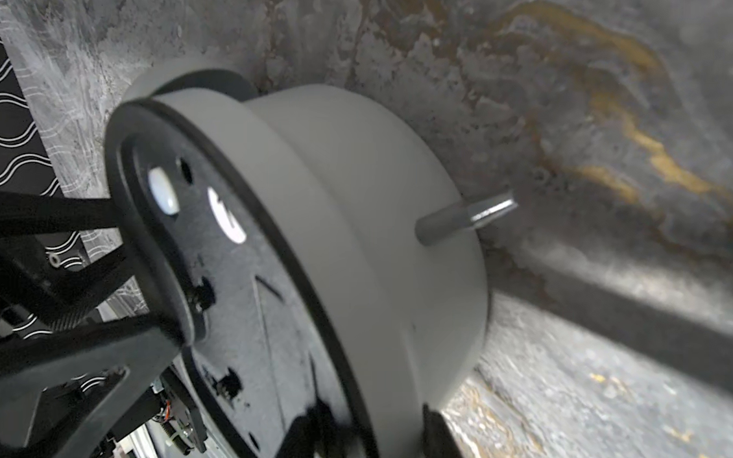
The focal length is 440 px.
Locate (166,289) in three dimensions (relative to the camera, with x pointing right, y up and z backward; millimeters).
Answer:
(-59, -16, -132)

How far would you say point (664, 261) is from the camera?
7.9 centimetres

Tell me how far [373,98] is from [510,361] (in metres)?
0.075

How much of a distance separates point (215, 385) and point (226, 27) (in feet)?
0.368

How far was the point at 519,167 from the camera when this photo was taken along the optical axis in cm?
9.2

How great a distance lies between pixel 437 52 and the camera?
0.094 meters

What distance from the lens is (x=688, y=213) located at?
73mm

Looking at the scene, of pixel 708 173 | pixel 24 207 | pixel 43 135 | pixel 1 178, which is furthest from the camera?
pixel 1 178

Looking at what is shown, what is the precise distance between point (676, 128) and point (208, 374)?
13.9 centimetres

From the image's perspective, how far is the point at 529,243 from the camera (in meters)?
0.098

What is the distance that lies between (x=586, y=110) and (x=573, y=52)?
0.010m

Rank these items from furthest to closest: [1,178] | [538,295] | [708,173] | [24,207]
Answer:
[1,178] → [24,207] → [538,295] → [708,173]

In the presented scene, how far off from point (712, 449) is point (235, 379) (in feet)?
0.368

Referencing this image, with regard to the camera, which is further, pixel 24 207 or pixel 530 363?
pixel 24 207

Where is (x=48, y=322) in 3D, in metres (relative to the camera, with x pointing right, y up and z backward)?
(-0.127, -0.034, -0.180)

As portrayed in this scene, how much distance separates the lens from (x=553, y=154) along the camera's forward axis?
3.36 inches

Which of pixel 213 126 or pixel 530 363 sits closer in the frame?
pixel 213 126

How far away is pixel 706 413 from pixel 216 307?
110mm

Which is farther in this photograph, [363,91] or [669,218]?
[363,91]

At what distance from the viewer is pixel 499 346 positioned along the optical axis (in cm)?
11.8

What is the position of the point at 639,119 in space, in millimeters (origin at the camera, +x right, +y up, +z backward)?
(47, 18, -72)

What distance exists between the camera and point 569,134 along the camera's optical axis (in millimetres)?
81

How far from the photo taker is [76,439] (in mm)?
144
